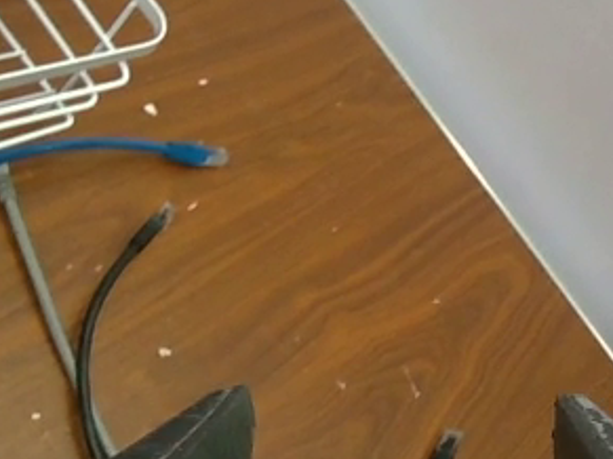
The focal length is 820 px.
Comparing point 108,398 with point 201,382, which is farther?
point 201,382

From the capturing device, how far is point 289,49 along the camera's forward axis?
2.292 feet

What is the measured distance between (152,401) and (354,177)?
262mm

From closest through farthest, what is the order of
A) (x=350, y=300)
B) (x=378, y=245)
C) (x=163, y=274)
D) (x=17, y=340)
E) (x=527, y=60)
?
(x=17, y=340), (x=163, y=274), (x=350, y=300), (x=378, y=245), (x=527, y=60)

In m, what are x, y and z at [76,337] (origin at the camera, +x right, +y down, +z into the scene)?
(-0.123, 0.060, 0.472)

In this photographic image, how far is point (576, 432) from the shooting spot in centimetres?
11.5

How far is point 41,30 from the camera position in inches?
22.05

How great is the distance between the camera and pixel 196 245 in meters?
0.545

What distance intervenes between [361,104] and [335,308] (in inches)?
8.34

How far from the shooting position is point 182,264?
0.532 meters

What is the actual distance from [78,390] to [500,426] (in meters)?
0.315

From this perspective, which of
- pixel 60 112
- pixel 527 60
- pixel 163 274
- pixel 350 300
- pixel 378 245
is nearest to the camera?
pixel 60 112

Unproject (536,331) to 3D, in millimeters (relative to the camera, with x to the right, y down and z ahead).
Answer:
(198, 88, 686)

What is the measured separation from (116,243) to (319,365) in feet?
0.487

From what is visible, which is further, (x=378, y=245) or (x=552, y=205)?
(x=552, y=205)

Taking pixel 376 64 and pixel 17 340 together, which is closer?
pixel 17 340

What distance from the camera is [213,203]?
22.48 inches

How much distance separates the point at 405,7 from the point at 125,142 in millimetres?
377

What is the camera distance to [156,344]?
494 mm

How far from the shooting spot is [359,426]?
53.8cm

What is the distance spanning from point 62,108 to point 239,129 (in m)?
0.140

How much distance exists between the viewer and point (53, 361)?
459mm

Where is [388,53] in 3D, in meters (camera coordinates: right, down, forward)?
(0.079, -0.165, 0.778)
